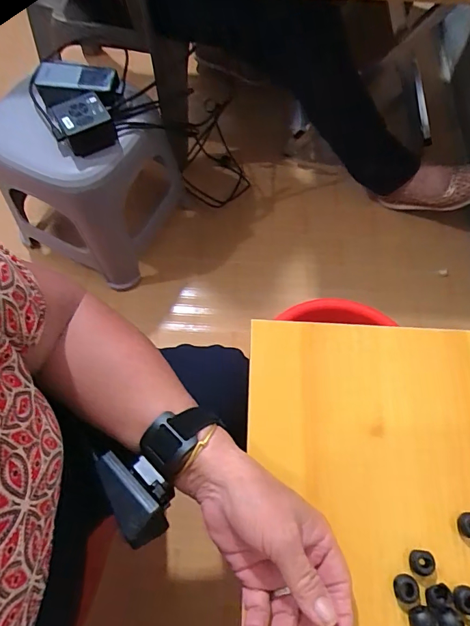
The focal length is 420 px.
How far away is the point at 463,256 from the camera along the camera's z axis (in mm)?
949

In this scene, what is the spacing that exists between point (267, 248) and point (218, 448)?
70.7 centimetres

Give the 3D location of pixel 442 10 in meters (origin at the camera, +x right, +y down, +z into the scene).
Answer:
(0.344, -0.503, 0.694)

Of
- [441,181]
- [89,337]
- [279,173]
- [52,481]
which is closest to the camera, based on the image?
[52,481]

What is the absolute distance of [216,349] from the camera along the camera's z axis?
1.409 feet

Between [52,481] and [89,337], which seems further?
[89,337]

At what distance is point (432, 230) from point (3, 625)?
1.021 meters

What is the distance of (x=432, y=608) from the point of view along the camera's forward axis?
289 millimetres

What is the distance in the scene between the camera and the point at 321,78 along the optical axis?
38.29 inches

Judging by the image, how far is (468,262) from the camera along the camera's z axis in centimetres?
94.3

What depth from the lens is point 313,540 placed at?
27.5 centimetres

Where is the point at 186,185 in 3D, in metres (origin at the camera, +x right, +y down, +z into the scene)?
(-0.109, -0.286, 0.932)

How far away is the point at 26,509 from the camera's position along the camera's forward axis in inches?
9.40

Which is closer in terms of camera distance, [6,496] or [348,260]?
[6,496]

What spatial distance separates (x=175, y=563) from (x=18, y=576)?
55.6 centimetres

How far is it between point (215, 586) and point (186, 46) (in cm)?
90.7

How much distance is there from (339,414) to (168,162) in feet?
2.279

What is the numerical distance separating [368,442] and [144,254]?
665mm

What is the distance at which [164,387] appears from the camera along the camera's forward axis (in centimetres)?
32.3

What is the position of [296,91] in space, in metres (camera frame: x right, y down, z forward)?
(0.157, -0.573, 1.076)

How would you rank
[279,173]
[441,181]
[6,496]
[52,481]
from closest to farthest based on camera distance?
[6,496], [52,481], [441,181], [279,173]

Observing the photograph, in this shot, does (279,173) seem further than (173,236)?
Yes

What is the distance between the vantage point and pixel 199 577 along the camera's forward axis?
0.704 meters
